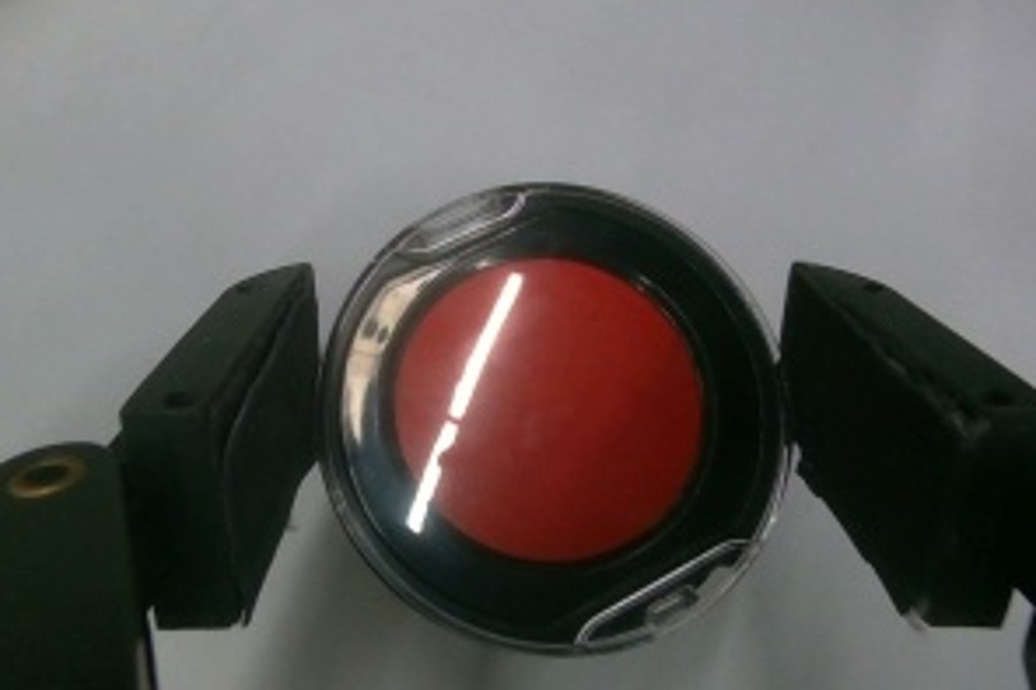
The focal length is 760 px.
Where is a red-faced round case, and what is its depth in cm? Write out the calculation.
Location: (551, 418)
Edge pixels: (327, 418), (785, 418)
Size in the image = 785 − 327 = 458 px
True size ≈ 5.2 cm
Distance = focal length × true size / size in the image = 760 × 5.2 / 458 = 8.6 cm
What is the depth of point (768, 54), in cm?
19.3
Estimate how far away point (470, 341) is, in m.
0.088
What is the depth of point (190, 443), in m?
0.065
